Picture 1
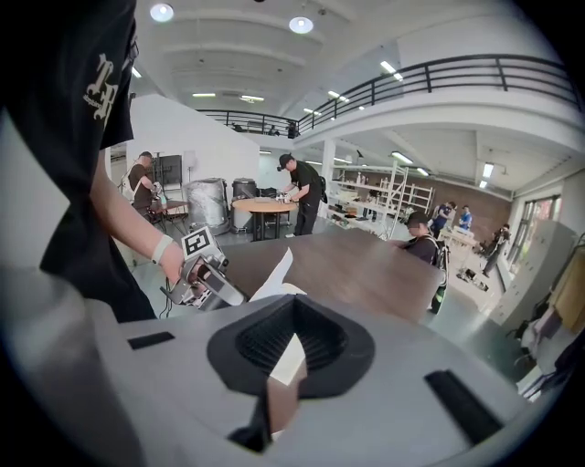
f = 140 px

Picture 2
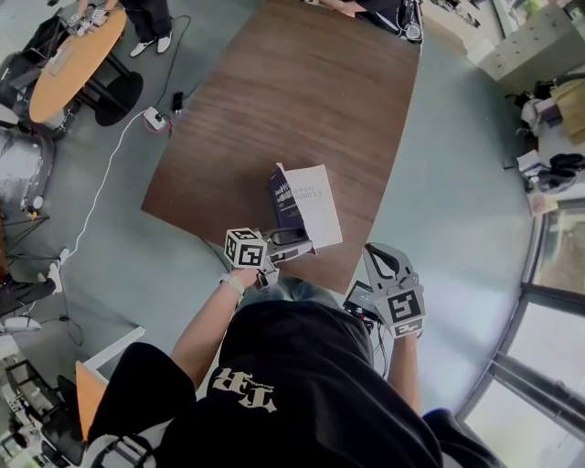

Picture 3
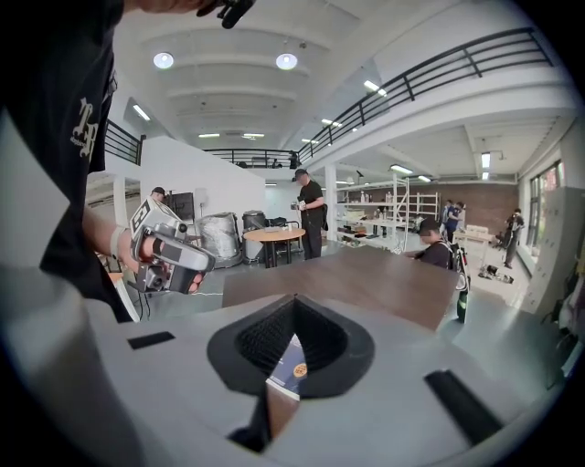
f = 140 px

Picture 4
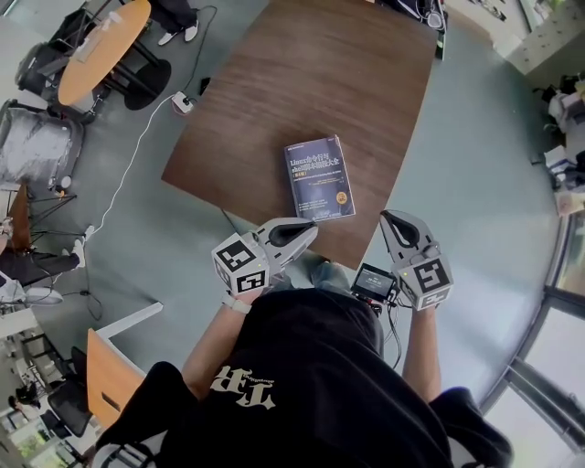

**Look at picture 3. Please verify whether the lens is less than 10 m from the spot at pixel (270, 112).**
yes

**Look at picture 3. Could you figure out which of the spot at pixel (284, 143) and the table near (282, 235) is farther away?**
The spot at pixel (284, 143) is more distant.

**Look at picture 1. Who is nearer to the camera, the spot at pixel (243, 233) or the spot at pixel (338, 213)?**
the spot at pixel (243, 233)

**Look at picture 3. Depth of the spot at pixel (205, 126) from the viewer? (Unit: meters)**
I'd estimate 5.78 m.

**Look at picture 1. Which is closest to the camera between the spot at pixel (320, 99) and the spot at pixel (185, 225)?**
the spot at pixel (185, 225)

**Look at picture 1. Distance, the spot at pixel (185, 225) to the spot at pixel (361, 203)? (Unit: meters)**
Estimated: 4.18 m.

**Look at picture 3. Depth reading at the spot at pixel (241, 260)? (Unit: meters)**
2.82 m from the camera.

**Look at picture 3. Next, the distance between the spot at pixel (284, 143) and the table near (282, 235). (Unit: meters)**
They're about 7.61 m apart.

